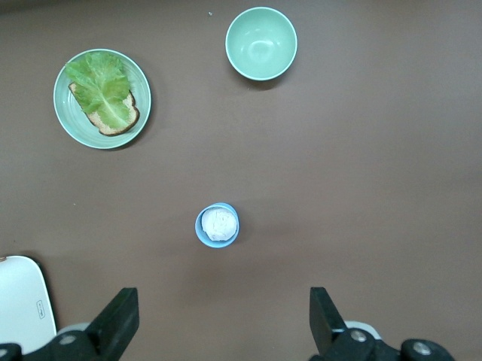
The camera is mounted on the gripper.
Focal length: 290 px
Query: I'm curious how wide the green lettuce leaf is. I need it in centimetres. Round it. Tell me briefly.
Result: 11 cm
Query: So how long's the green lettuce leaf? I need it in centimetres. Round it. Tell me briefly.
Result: around 16 cm
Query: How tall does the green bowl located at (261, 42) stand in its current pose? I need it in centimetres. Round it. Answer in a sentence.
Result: I'd say 4 cm.
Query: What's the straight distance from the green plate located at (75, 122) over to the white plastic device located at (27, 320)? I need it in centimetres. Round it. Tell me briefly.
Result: Around 41 cm.
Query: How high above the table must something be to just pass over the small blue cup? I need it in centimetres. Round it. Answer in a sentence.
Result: Its top is 10 cm up.
